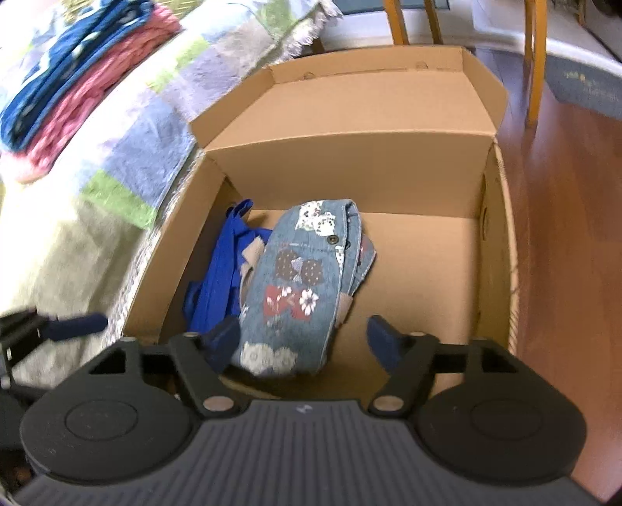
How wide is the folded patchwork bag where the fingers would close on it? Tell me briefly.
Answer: Approximately 0.097 m.
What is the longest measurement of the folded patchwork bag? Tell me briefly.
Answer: About 0.175 m.
